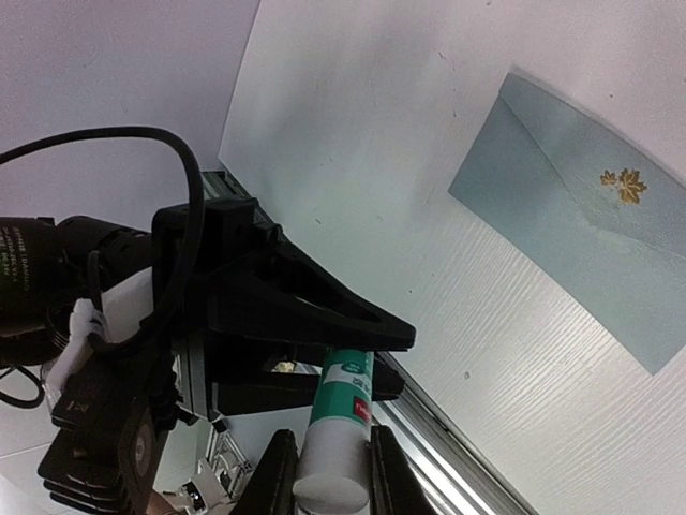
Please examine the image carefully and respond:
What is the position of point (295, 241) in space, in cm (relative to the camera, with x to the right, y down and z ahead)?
(-5.1, -2.0, 46.1)

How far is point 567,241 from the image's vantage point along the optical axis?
0.227 meters

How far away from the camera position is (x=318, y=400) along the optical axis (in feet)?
0.356

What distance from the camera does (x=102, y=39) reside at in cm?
34.1

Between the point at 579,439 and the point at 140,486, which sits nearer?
the point at 140,486

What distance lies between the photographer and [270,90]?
0.447 meters

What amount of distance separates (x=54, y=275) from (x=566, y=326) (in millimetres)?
322

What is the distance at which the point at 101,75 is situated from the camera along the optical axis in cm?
37.2

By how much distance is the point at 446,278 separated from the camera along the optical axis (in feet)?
1.023

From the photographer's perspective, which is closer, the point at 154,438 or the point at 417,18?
the point at 154,438

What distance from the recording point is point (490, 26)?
0.233 metres

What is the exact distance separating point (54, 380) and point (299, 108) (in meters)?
0.400

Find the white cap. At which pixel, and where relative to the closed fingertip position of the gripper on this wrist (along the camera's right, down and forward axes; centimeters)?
(334, 477), offset (0.1, 0.0, -1.7)

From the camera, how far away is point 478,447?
30.9 centimetres

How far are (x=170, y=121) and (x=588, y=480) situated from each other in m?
0.660

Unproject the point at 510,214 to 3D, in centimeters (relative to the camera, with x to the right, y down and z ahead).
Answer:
(13.3, -3.3, 25.7)

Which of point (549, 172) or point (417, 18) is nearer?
point (549, 172)

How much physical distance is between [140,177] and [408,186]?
41.8cm
